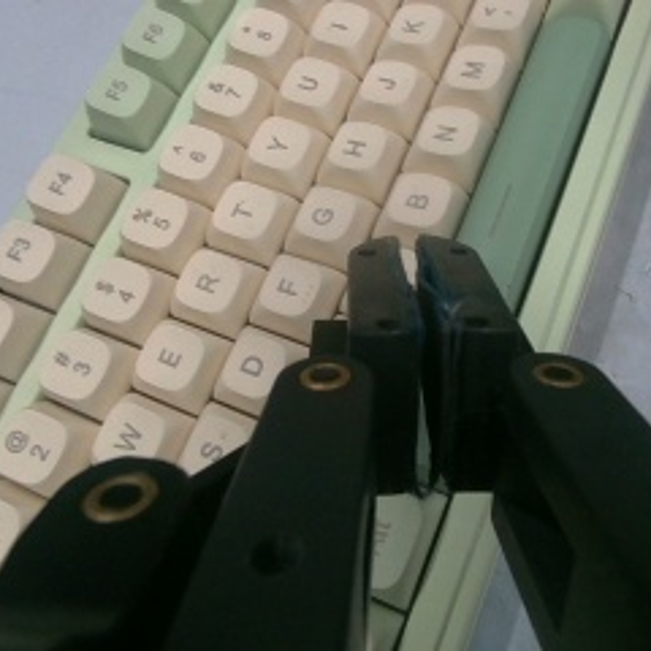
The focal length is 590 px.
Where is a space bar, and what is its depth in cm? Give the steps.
Location: (530, 158)
Opposite edges: (498, 143), (569, 169)
Apparent size = sqrt((569 - 498)^2 + (169 - 143)^2) = 76 px
Real size: about 1.7 cm
Distance from the camera = focal length * real size / apparent size = 590 * 1.7 / 76 = 13.2 cm
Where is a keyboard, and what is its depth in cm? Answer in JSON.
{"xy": [294, 128], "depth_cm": 14.2}
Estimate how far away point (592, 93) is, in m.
0.144
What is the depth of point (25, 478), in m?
0.121
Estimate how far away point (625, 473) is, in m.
0.061
